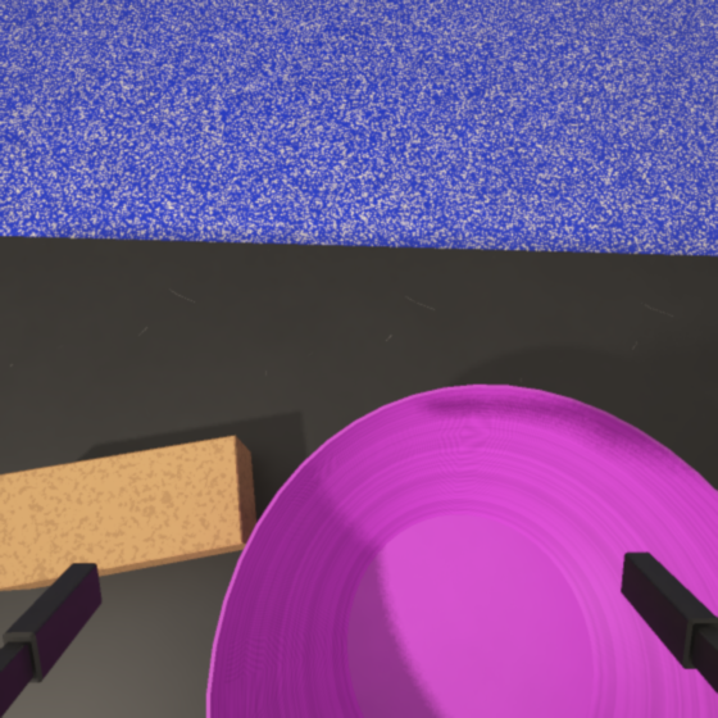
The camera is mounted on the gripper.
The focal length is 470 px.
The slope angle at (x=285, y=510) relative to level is 74°.
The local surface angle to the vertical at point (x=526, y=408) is 17°.
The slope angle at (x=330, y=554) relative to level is 53°.
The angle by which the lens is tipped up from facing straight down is 24°.
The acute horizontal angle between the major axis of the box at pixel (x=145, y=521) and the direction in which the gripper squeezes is 9°.
